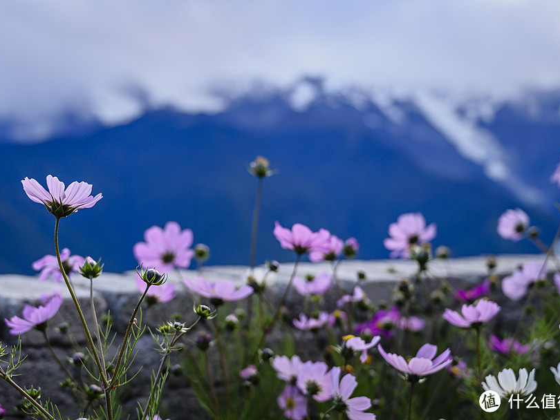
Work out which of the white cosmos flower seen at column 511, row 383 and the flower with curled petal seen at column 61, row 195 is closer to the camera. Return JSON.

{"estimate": "flower with curled petal"}

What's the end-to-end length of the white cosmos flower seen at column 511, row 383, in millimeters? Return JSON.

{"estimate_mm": 61}

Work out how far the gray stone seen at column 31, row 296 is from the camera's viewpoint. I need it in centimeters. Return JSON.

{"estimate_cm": 92.3}

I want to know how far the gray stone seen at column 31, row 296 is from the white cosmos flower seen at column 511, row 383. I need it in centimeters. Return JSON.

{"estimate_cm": 69.7}

